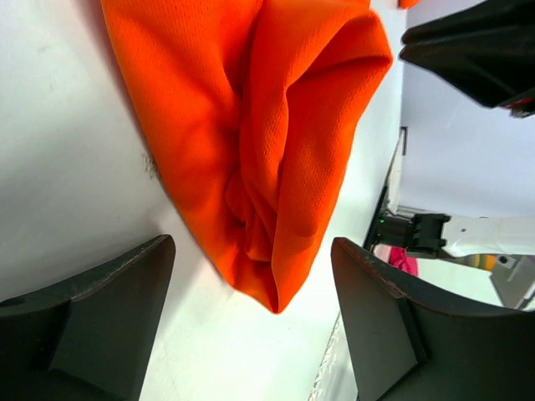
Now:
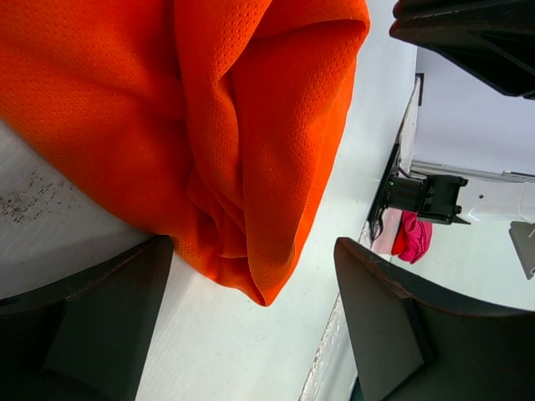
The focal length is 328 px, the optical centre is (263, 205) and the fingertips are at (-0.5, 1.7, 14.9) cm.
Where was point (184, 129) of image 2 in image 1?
[236, 138]
